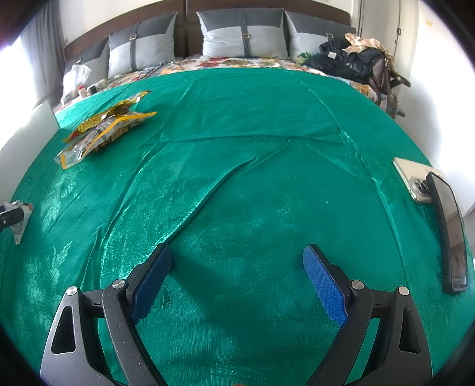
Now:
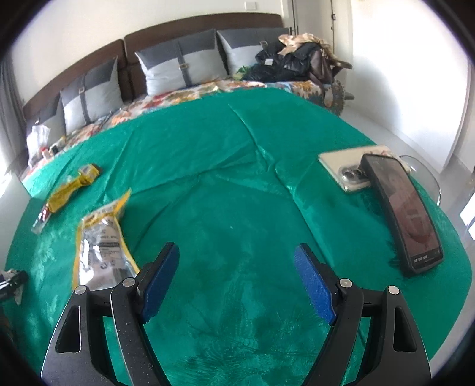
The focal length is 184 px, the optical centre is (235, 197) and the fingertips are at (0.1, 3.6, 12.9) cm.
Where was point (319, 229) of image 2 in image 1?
[397, 227]
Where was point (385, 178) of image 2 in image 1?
[443, 200]
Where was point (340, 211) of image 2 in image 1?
[411, 216]
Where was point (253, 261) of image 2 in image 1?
[347, 243]
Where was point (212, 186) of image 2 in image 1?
[303, 154]
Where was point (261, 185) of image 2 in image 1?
[350, 169]
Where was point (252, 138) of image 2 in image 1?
[334, 121]
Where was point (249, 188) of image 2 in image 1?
[340, 169]
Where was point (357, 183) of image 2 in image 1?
[423, 196]
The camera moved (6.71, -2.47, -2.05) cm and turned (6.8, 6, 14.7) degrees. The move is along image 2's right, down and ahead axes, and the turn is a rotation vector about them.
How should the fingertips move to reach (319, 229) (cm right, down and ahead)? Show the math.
Same point in image 1: (397, 227)
Lens distortion: too large to triangulate
Estimated depth: about 15.6 cm
Right of the camera: about 7.9 cm
Down from the camera: about 3.0 cm
From the fingertips = (right, down, depth) - fingertips = (7.9, 3.0, 15.6) - (0.1, 3.6, 12.9) = (7.8, -0.6, 2.7) cm
Would closing now pinch that exact spot? no
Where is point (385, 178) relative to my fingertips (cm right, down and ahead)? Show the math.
Same point in image 1: (443, 200)
Lens distortion: too large to triangulate
Estimated depth: about 16.1 cm
Right of the camera: about 17.6 cm
Down from the camera: about -2.2 cm
From the fingertips = (right, down, depth) - fingertips = (17.6, -2.2, 16.1) - (0.1, 3.6, 12.9) = (17.5, -5.8, 3.2) cm
Would closing now pinch that exact spot? no
